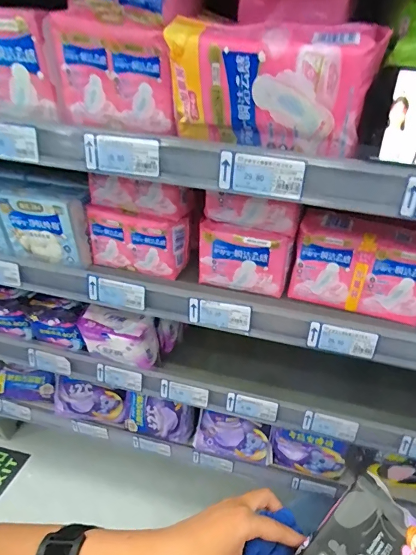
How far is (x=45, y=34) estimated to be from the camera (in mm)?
493

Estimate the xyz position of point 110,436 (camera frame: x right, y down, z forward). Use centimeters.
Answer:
(-23.1, 38.0, 87.4)

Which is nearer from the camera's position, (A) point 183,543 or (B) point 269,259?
(A) point 183,543

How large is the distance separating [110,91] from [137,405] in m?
0.575

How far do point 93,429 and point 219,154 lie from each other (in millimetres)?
717

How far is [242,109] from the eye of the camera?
41.3 centimetres

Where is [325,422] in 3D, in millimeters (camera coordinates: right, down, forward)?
(204, 253, 608)

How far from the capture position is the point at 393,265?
0.488 meters

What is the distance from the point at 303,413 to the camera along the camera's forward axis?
62.0 centimetres

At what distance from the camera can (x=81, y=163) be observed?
53.1 centimetres

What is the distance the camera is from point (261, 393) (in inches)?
26.13

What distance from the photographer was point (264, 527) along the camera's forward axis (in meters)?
0.291

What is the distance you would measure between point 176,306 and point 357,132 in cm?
33.0

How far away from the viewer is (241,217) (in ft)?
1.815

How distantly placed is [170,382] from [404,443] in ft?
1.409

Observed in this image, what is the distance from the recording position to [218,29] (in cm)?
41.4

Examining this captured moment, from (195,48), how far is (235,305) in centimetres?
28.8

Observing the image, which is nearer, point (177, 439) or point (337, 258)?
point (337, 258)

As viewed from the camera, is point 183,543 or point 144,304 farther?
point 144,304

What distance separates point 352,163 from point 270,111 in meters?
0.096

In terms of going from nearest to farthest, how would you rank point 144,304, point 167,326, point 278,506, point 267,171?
point 278,506
point 267,171
point 144,304
point 167,326

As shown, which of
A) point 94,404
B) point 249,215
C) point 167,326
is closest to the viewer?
point 249,215

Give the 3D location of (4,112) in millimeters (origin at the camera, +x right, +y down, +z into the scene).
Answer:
(-246, -192, 560)
